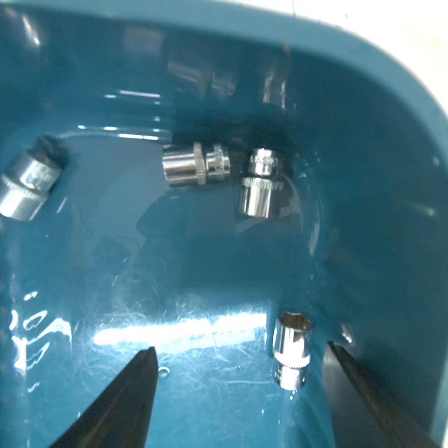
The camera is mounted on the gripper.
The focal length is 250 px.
* **range to the chrome socket at pixel 292,327 (centimeters):** 11
